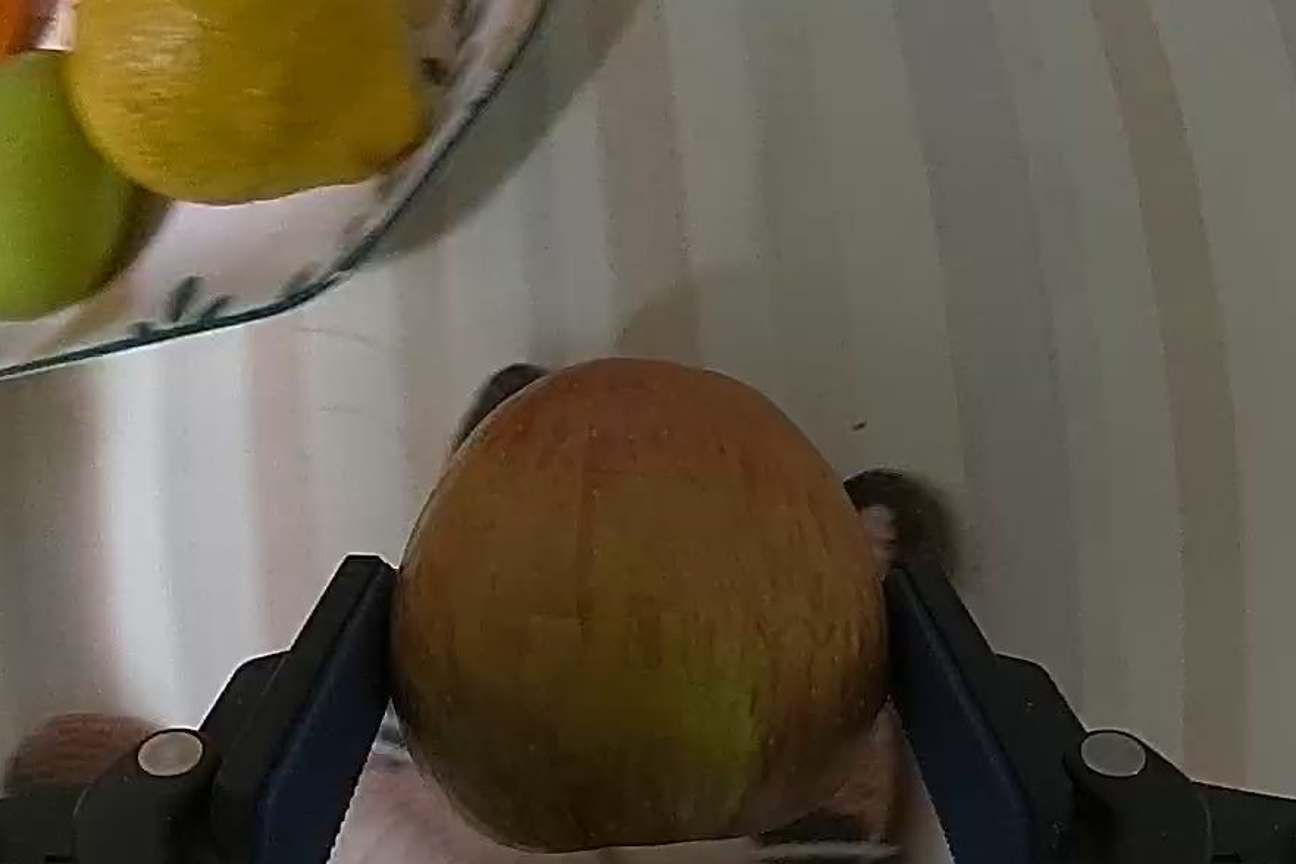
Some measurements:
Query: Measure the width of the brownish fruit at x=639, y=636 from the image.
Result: 5.5 centimeters
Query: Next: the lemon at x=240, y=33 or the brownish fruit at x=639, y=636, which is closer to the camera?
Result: the brownish fruit
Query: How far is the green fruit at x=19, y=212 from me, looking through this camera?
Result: 14.9 centimeters
